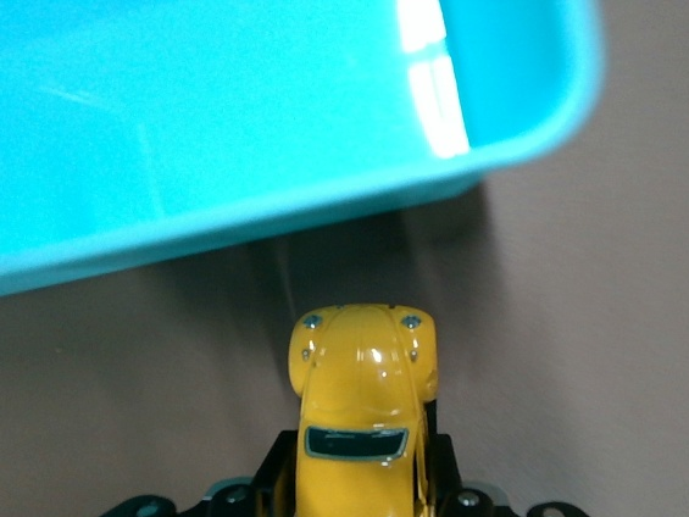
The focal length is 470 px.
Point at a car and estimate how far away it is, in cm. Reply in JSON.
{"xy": [360, 463], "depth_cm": 13.5}
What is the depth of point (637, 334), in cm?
17.8
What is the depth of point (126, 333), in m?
0.195
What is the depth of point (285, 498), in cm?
13.8
